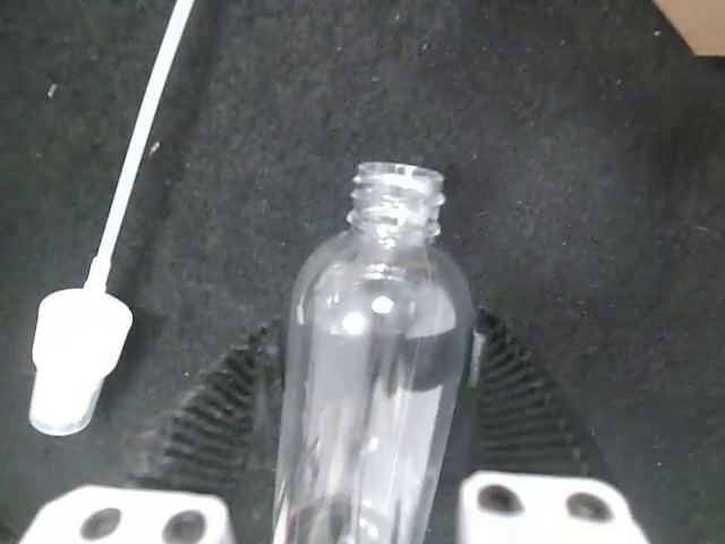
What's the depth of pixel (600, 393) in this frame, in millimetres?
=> Looks like 167 mm.
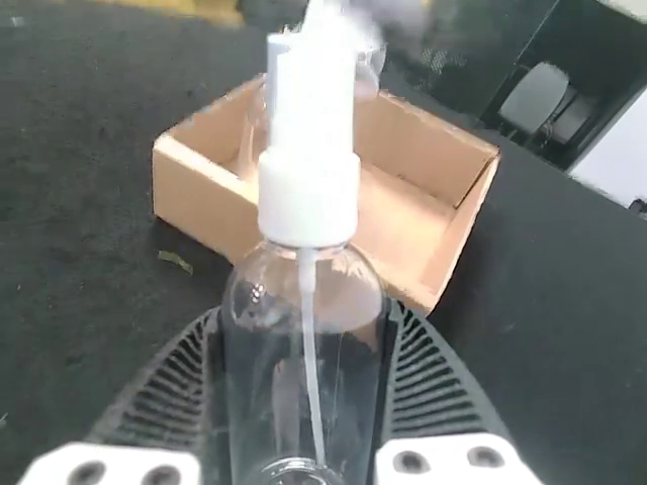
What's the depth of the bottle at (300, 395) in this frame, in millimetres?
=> Looks like 103 mm.
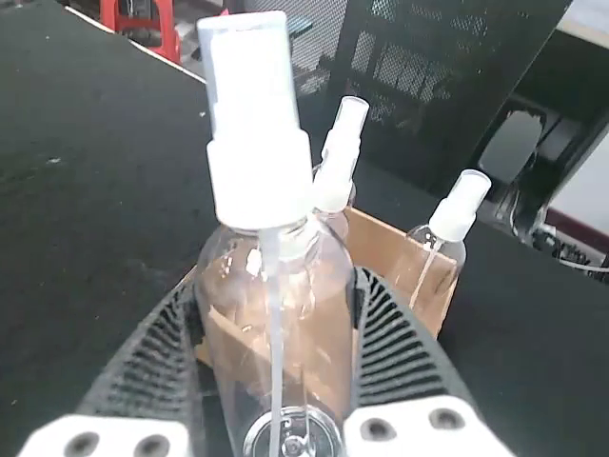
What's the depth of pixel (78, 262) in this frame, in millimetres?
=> Looks like 328 mm.
